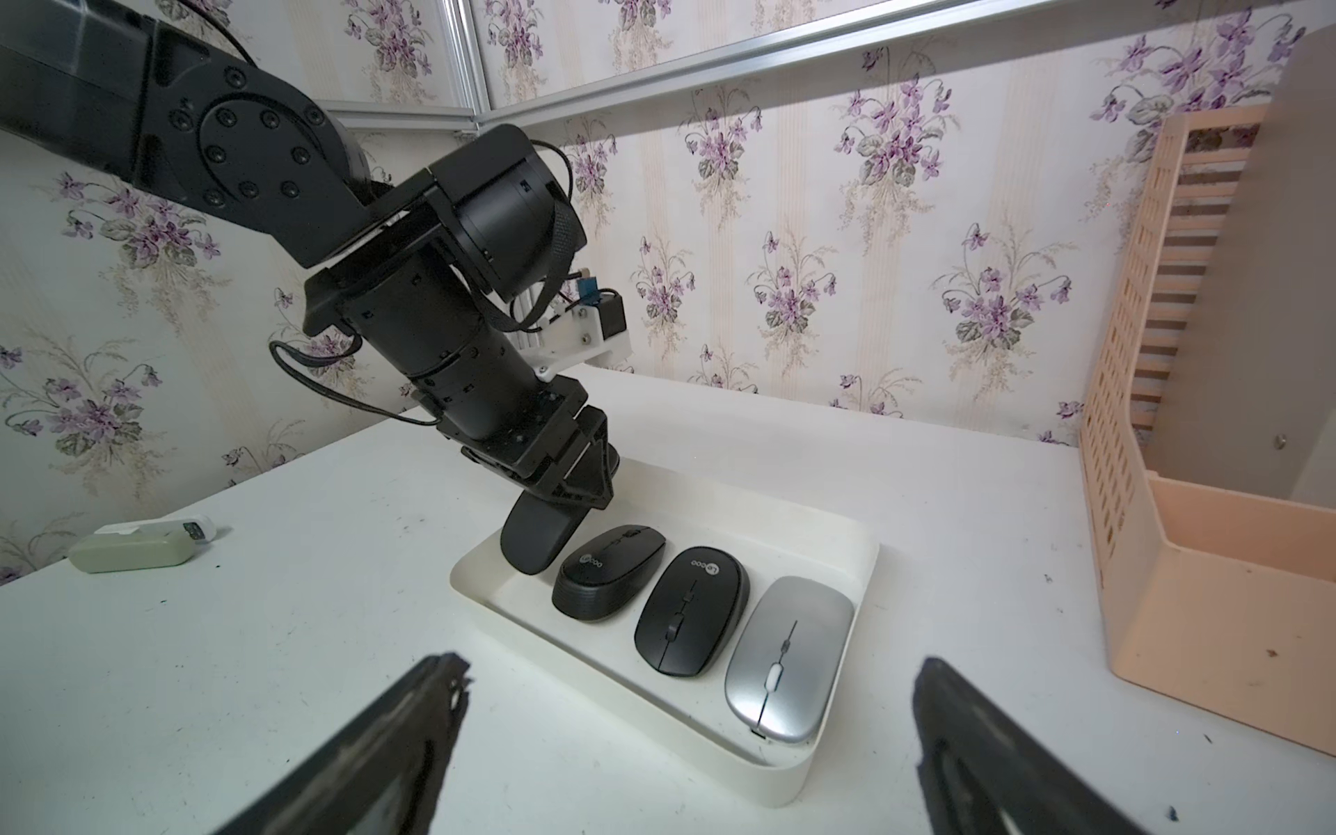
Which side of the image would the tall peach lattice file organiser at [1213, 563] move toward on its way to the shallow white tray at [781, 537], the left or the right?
Left.

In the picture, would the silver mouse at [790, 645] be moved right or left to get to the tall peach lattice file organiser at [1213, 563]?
Right.

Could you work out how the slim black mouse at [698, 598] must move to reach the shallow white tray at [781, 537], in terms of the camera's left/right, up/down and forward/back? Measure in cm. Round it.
7 centimeters to the right, then 2 centimeters up, then 7 centimeters forward.

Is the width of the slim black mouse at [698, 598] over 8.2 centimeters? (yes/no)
No.

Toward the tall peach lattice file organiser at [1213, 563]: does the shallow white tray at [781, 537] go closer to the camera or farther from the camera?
Closer.

